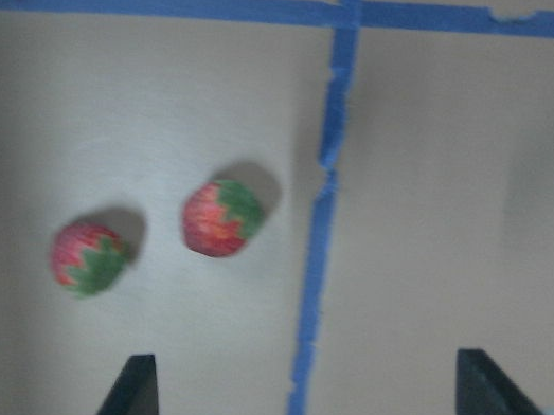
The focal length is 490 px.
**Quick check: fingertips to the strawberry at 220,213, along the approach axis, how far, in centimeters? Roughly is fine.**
3 cm

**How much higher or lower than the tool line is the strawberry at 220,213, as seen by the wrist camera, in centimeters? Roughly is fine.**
4 cm up

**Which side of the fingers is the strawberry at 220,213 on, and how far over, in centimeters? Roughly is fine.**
3 cm to the left

